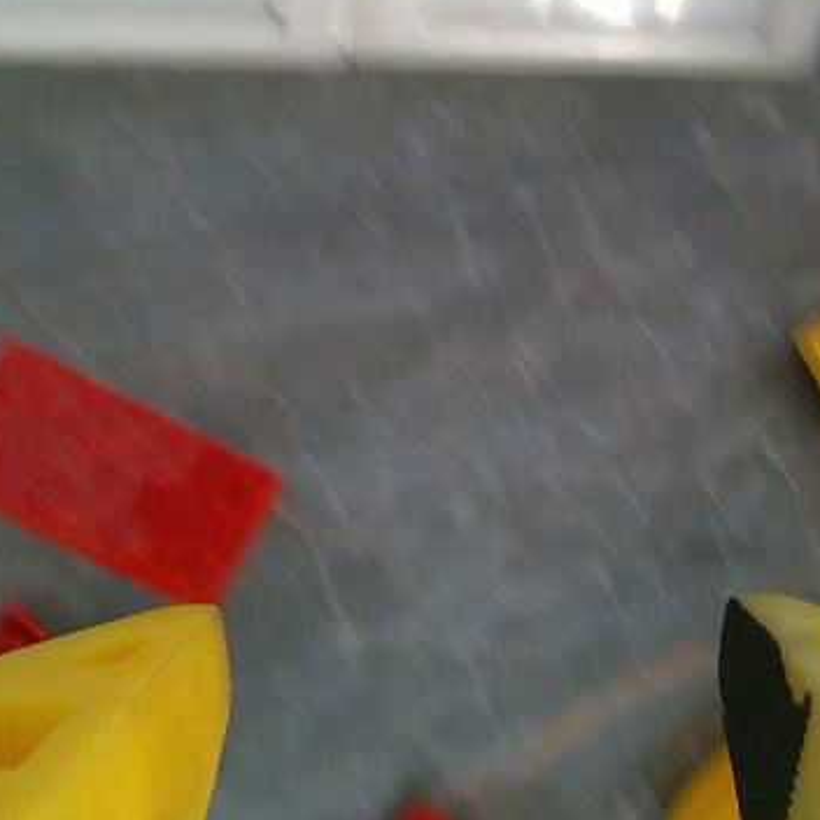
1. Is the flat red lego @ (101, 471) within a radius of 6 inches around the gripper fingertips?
Yes.
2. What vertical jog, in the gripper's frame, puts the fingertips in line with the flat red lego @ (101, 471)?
1.5 inches down.
